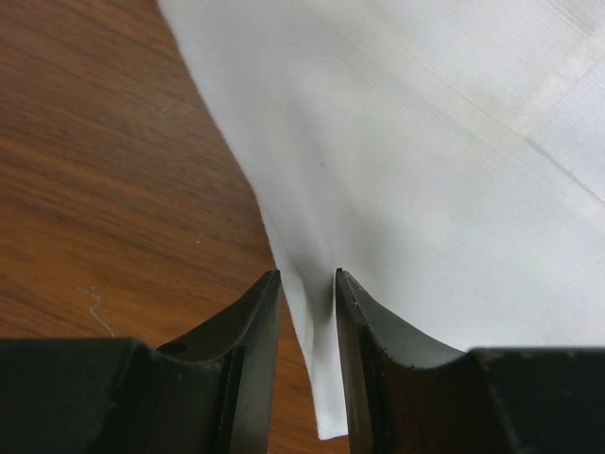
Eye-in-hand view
Which lies at the greater depth: point (579, 366) or the napkin at (425, 142)? The napkin at (425, 142)
What's the camera depth reading for point (324, 24)? 12.9 cm
If I drew a straight line from the napkin at (425, 142) to point (579, 366), how long would it be? 12.4 cm
Distance from camera: which is greater, point (25, 58) or point (206, 297)? Point (206, 297)
Judging from the image, how far is point (375, 256) from point (324, 24)? 9.6 cm
Estimate depth: point (375, 256). 16.9 cm
